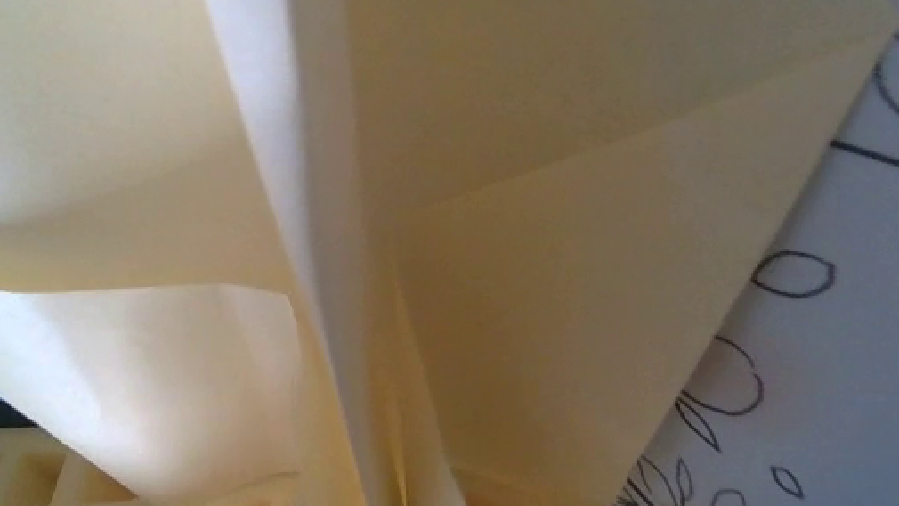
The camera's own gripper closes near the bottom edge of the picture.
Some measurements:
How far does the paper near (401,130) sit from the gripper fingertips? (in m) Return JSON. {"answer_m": 0.054}
